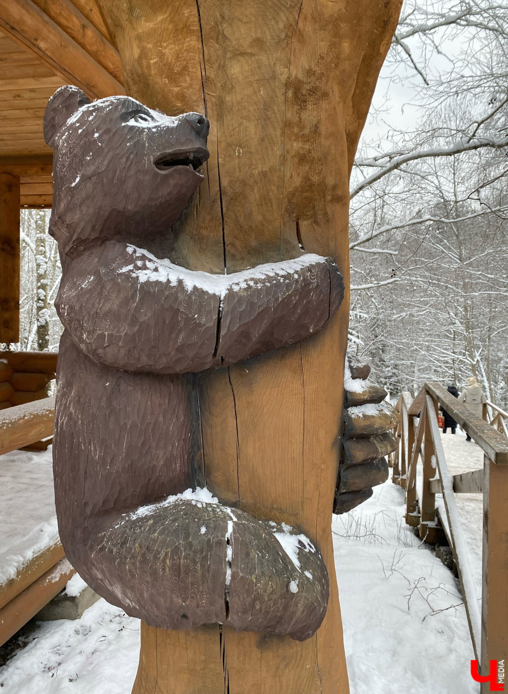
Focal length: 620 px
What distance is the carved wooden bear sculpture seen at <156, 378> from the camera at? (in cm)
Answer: Around 119.8 cm.
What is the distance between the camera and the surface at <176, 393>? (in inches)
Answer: Around 48.1 in.
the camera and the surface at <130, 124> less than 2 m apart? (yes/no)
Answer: Yes.
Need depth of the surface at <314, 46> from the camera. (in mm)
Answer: Around 1254 mm.
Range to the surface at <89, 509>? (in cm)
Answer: Around 117.4 cm.
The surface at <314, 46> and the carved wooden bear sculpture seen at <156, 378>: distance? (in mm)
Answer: Around 744 mm.
